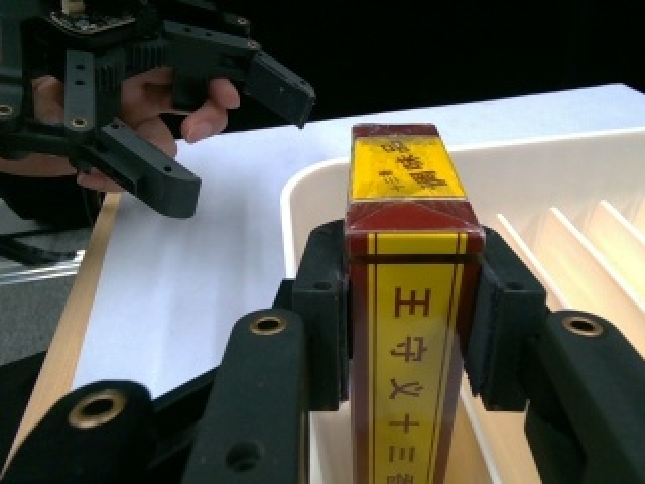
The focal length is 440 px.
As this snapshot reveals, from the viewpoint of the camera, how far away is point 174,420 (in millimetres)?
69

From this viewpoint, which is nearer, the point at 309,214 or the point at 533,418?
the point at 533,418

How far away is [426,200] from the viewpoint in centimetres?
8.7

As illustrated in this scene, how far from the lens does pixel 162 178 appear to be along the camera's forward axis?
0.18 metres

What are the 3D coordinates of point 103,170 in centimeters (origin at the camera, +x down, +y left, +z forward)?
(-2.8, 8.6, 18.2)

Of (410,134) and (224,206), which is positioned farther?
(224,206)

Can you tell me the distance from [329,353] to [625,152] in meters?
0.17

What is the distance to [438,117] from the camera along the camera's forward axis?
1.332ft

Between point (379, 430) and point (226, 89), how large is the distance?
7.81 inches

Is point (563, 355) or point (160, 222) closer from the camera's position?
point (563, 355)

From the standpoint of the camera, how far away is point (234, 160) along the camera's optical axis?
37.2 centimetres

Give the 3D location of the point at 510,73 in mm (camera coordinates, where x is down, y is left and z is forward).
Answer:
(-380, -424, 949)

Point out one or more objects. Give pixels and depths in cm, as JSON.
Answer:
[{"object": "red-and-yellow carton", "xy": [410, 303], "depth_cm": 8.5}]

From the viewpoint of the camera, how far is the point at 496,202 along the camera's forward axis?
185mm

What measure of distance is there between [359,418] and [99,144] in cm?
14.5

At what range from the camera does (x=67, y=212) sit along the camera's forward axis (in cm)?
143.7

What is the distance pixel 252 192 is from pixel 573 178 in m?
0.22

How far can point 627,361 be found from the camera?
0.06 m
